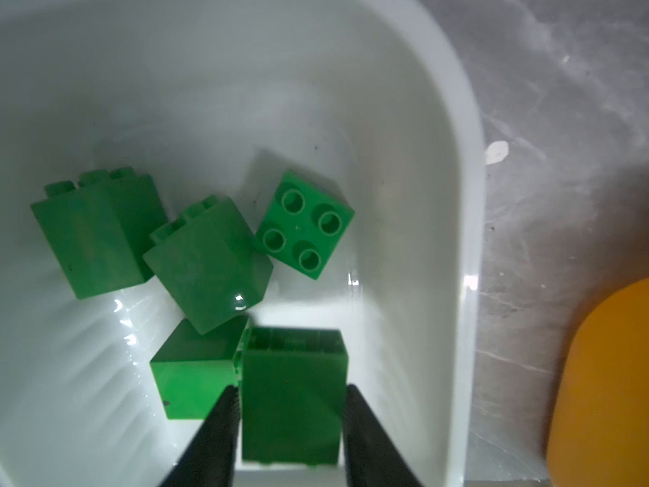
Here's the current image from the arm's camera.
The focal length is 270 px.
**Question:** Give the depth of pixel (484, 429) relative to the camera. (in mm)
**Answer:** Pixel (484, 429) is at a depth of 163 mm.

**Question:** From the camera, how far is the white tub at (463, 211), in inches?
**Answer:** Relative to the camera, the white tub at (463, 211) sits at a depth of 2.5 in.

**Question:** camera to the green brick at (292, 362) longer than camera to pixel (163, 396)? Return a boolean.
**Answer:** False

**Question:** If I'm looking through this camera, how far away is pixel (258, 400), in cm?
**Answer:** The camera sees pixel (258, 400) at a depth of 8.5 cm.

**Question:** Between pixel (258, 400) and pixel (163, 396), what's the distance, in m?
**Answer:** The 3D distance between pixel (258, 400) and pixel (163, 396) comes to 0.060 m.

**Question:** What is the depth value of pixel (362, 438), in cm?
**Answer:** From the lens, pixel (362, 438) is about 7.0 cm away.

